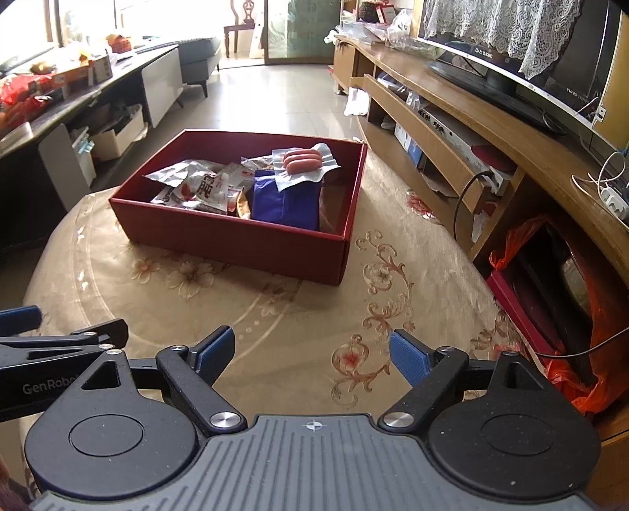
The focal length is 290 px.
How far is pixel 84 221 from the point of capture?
0.348 meters

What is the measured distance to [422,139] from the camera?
54.0 cm

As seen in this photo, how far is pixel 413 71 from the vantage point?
0.603 m

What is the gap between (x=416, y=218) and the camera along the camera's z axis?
36.6 cm

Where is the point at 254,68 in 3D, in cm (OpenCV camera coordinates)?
(-50.9, -167.9, 205.2)

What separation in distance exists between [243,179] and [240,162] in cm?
6.2

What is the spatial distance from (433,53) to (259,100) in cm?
95.4

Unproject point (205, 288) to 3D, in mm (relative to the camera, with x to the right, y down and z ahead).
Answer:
(-113, 24, 289)

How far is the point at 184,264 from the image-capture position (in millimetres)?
306

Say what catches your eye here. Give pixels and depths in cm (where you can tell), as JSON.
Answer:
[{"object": "wooden TV stand", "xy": [464, 114], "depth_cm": 38.8}, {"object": "orange plastic bag", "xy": [566, 310]}]

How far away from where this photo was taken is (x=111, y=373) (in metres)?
0.071

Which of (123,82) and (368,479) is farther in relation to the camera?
(123,82)

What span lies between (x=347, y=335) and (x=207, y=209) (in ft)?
0.630

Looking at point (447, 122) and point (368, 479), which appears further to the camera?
point (447, 122)

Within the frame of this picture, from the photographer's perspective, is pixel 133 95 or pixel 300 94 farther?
pixel 300 94

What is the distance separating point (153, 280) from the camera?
0.955 feet

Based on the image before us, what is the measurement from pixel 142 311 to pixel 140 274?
0.050m

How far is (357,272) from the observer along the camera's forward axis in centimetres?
30.9
